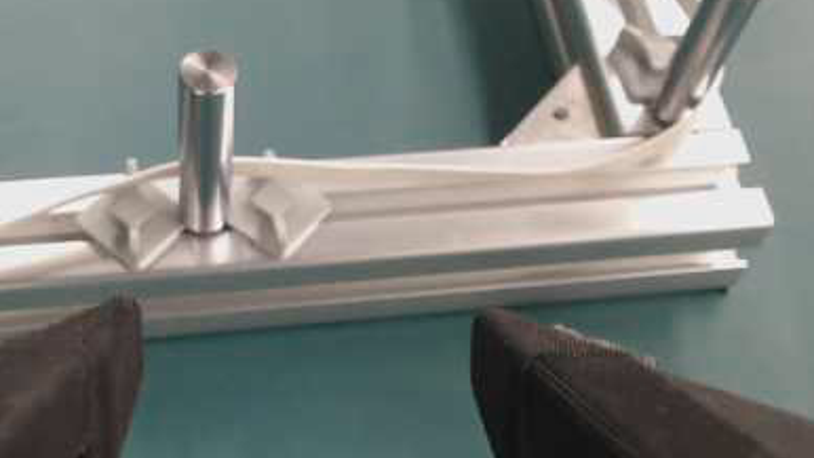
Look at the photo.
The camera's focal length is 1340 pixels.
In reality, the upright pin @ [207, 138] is 1 centimetre wide.
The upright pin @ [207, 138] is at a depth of 29 centimetres.
